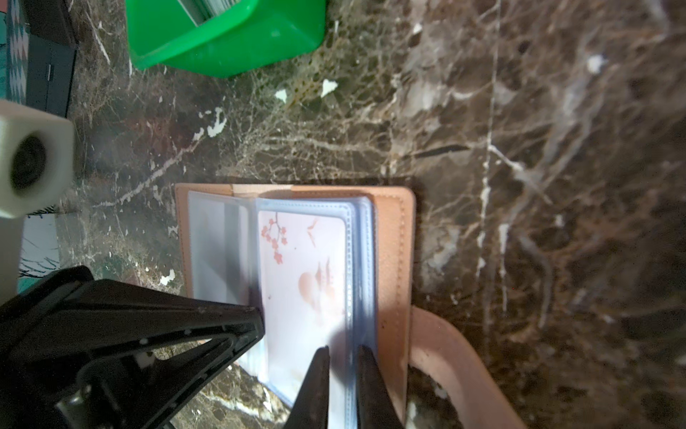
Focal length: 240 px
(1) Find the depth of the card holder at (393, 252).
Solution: 3.5 in
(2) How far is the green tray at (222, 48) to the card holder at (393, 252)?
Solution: 4.0 in
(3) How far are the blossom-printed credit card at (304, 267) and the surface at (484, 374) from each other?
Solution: 2.8 in
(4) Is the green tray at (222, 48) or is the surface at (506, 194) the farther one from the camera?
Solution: the green tray at (222, 48)
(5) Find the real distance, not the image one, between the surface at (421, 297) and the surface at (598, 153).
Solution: 2.4 in
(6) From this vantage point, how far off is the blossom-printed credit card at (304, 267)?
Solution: 4.0 in
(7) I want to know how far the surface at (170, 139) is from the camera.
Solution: 7.2 in
